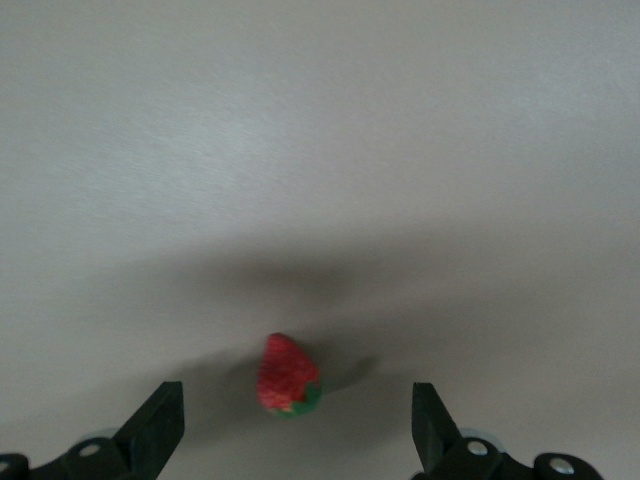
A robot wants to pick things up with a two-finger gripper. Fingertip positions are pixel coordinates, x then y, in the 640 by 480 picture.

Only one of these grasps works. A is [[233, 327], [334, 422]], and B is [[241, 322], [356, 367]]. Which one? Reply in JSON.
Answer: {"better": "A", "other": "slips"}

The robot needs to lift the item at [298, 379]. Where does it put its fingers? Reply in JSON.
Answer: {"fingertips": [[233, 386], [337, 362]]}

